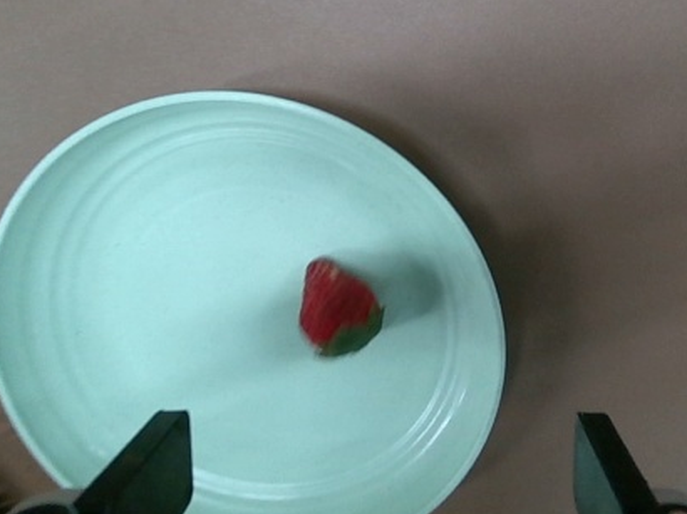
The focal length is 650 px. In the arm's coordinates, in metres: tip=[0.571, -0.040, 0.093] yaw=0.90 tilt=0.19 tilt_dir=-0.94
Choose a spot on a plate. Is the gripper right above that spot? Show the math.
Plate: at (67, 210)
Where the gripper would land: (411, 275)
Error right in the picture ≈ -0.130 m
Error up in the picture ≈ 0.029 m
Picture right, in the arm's axes = (cos(yaw), sin(yaw)) = (cos(0.90), sin(0.90)) = (0.622, 0.783)
Picture up, in the arm's axes = (-sin(yaw), cos(yaw)) = (-0.783, 0.622)
Move = error right × picture right + error up × picture up = -0.130 × (0.622, 0.783) + 0.029 × (-0.783, 0.622) = (-0.104, -0.084) m
Goal = tip + move = (0.571, -0.040) + (-0.104, -0.084) = (0.467, -0.124) m
Length of the move = √((-0.104)² + (-0.084)²) = 0.134 m
Lined up (within 0.02 m)? 0.134 ≥ 0.02, so no
